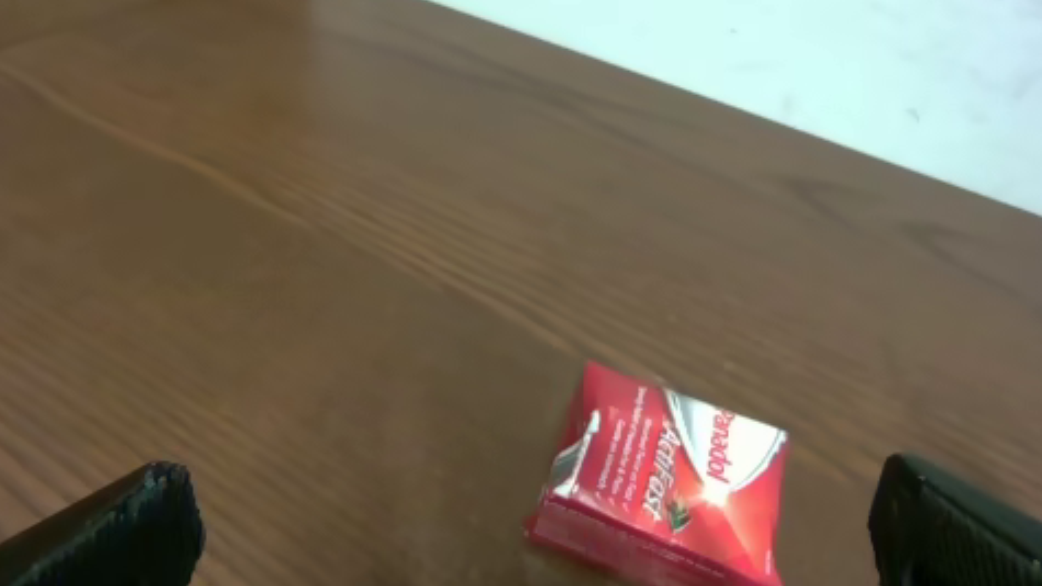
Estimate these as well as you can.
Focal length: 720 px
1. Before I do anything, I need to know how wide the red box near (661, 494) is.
7.8 cm.
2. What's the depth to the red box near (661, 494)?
24.8 cm.
